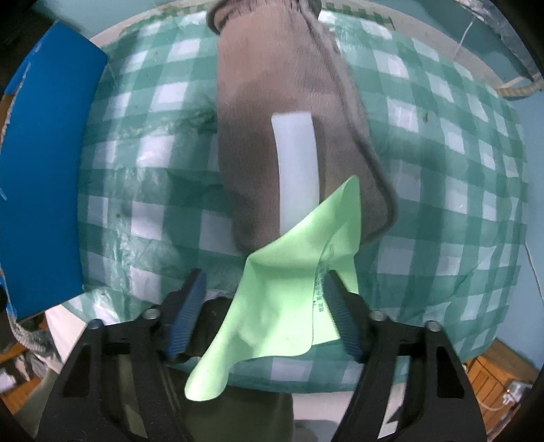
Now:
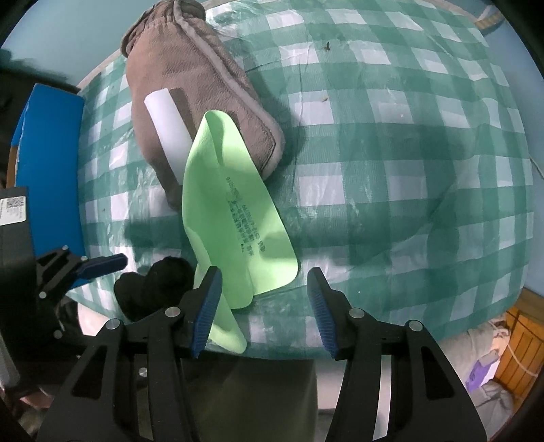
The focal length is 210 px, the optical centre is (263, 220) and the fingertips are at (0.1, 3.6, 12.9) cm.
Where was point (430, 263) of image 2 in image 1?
[445, 322]
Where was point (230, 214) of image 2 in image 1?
[314, 272]
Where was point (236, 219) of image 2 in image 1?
[316, 278]
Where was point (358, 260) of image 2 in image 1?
[402, 319]
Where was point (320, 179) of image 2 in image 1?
[397, 251]
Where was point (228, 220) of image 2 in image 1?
[309, 278]
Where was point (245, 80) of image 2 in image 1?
[368, 133]
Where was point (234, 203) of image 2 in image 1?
[323, 264]
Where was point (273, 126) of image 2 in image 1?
[395, 206]
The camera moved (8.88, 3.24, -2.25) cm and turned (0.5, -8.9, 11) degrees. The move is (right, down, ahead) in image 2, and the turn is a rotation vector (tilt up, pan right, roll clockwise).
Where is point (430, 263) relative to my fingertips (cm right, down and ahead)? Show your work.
Match in image 1: (445, 322)
Lens distortion: too large to triangulate
Estimated depth: about 12.3 cm
Right of the camera: about 13.1 cm
Down from the camera: about 3.4 cm
From the fingertips = (right, down, depth) - fingertips = (13.1, 3.4, 12.3) - (0.1, 3.6, 12.9) = (13.0, -0.2, -0.6) cm
Between the fingers? no
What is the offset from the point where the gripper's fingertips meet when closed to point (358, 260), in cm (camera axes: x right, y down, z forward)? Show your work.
Match in image 1: (402, 319)
Lens distortion: too large to triangulate
Estimated depth: about 14.0 cm
Right of the camera: about 7.0 cm
Down from the camera: about 3.0 cm
From the fingertips = (right, down, depth) - fingertips = (7.0, 3.0, 14.0) - (0.1, 3.6, 12.9) = (6.9, -0.6, 1.1) cm
Between the fingers? no
